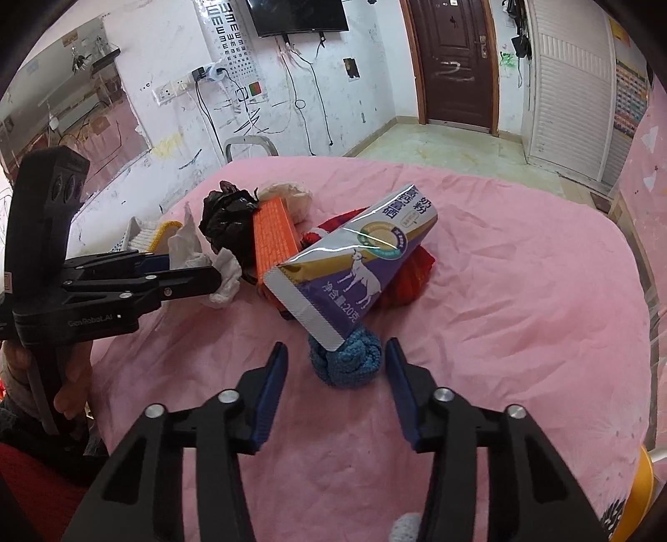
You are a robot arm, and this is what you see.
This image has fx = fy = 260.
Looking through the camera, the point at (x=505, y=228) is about 16.5 centimeters away.
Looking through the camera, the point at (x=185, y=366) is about 14.6 centimeters away.
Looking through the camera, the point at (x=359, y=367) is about 11.1 centimeters away.
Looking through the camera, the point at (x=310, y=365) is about 13.3 centimeters away.
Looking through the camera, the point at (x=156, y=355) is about 15.7 centimeters away.
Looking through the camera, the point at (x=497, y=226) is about 16.8 centimeters away.
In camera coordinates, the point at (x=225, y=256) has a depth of 15.5 centimeters.
